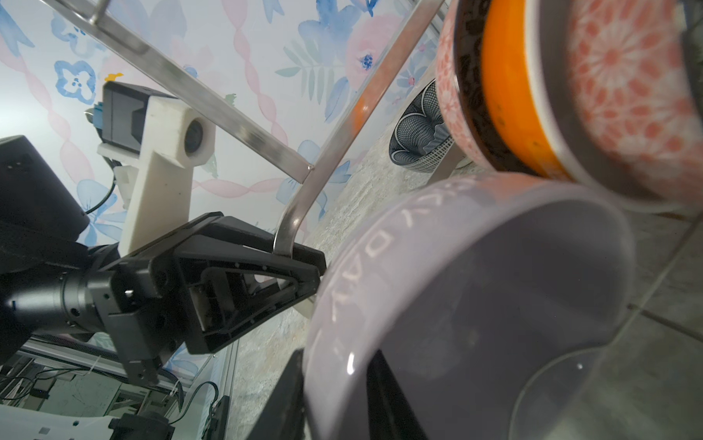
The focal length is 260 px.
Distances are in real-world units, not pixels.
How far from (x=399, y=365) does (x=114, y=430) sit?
427 millimetres

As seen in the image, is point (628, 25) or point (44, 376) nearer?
point (628, 25)

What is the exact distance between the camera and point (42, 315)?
15.5 cm

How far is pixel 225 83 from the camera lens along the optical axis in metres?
0.46

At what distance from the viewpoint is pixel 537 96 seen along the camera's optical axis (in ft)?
0.26

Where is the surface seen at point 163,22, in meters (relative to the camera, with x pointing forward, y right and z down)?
(0.406, -0.308, -0.304)

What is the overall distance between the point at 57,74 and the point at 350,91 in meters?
0.49

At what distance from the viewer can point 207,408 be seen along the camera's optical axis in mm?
486

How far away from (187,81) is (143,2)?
0.45 m

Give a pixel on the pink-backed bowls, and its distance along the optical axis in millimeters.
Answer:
[631,83], 66 millimeters

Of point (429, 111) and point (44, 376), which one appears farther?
point (44, 376)

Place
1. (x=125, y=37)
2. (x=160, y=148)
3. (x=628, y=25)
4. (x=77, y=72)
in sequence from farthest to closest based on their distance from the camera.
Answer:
(x=77, y=72) → (x=160, y=148) → (x=125, y=37) → (x=628, y=25)

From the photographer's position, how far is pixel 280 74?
0.49 meters

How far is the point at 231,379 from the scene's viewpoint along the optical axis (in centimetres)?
49.8

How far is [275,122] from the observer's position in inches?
20.22

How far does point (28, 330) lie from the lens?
0.16m

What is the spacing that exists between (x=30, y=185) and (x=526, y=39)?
242 mm

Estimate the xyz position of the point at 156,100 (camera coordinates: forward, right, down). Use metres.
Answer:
(0.126, -0.099, -0.057)

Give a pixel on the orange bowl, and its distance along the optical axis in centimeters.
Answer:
(509,83), 9.0 centimeters
